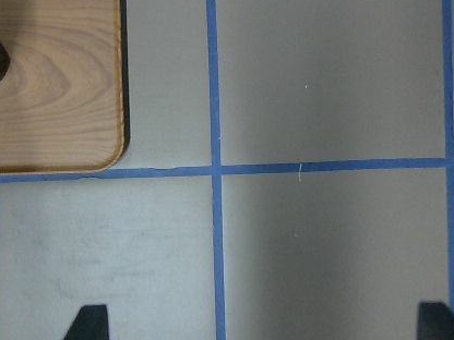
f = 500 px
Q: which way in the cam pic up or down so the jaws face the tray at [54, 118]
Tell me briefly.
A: Up, in its own frame.
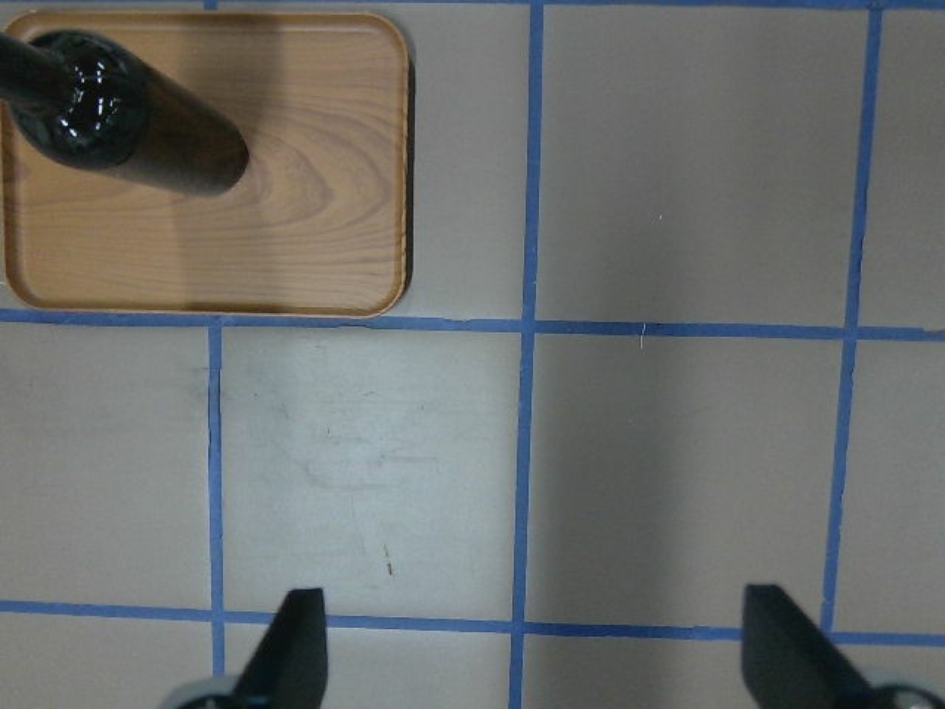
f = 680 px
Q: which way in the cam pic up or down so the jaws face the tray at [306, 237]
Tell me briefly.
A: Up, in its own frame.
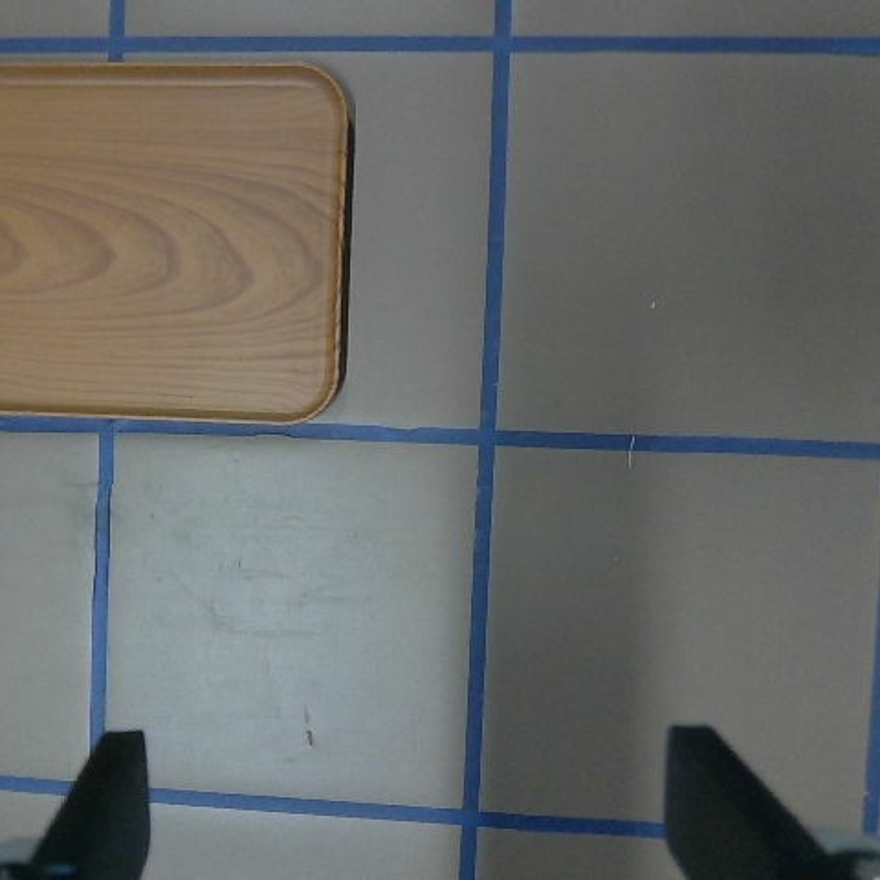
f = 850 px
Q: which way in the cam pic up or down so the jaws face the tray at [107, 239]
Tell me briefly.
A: Up, in its own frame.
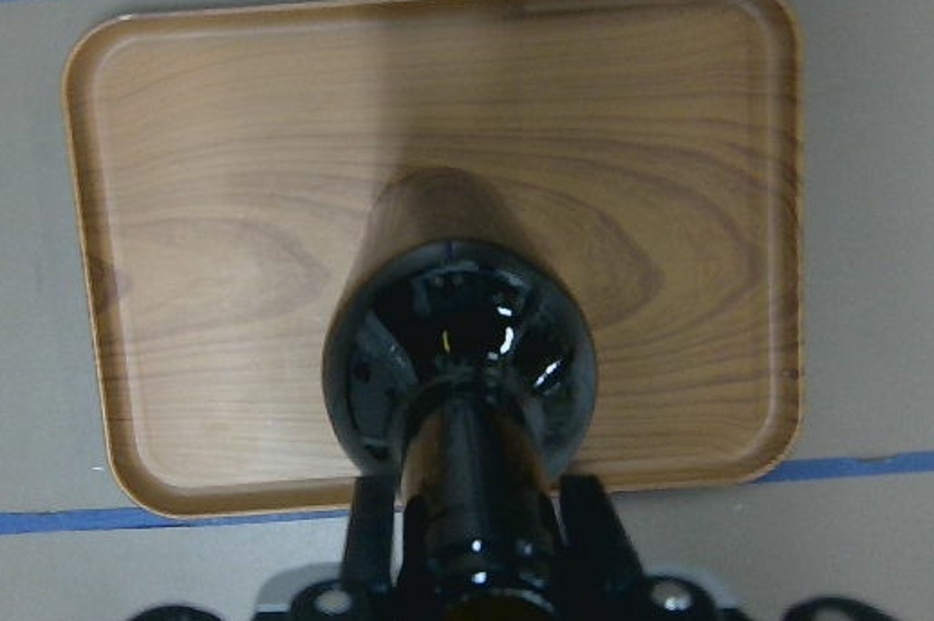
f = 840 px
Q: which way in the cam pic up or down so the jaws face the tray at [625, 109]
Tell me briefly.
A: Up, in its own frame.
